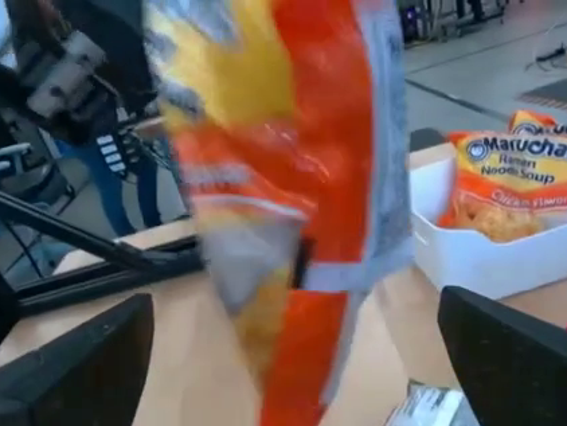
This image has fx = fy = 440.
Quick question: the white bin at (500,269) or the orange Maruchan packet at (276,176), which is farther from the gripper's fingertips?
The white bin.
Going from the white bin at (500,269) to the orange-yellow packet at (527,175), what are the camera-frame left/right, up/down and forward/back distances? In centimeters, please.
Right: 3.0 centimeters, up: 7.9 centimeters, forward: 1.3 centimeters.
